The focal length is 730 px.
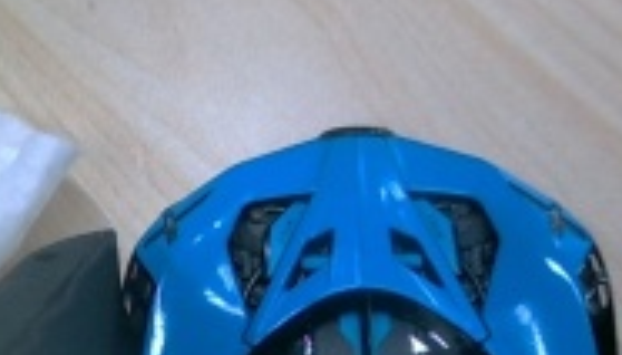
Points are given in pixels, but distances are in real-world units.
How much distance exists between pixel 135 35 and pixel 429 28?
2.34 inches

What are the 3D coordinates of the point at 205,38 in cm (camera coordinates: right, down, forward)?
(-2.1, -2.8, 14.9)

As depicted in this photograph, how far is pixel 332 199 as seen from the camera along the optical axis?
0.108 meters

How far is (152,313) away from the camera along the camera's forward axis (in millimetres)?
93

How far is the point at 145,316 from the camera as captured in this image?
0.090 meters

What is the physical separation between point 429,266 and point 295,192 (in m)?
0.023

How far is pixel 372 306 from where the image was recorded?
9.7 centimetres

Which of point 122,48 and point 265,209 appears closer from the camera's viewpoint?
point 265,209

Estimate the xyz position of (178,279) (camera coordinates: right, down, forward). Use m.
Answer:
(-0.018, 0.014, 0.096)

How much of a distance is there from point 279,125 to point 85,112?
0.125ft

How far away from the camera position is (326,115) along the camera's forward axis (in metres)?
0.139

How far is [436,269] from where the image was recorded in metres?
0.100

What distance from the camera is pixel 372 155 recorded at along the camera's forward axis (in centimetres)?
11.3

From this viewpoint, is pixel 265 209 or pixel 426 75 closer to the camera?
pixel 265 209

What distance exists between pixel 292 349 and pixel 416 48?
7.3cm

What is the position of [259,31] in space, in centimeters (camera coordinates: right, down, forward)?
(-1.0, -2.9, 14.9)

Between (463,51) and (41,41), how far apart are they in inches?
3.35

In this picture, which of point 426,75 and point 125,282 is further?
point 426,75

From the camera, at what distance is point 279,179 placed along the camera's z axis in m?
0.112

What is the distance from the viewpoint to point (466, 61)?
14.2cm
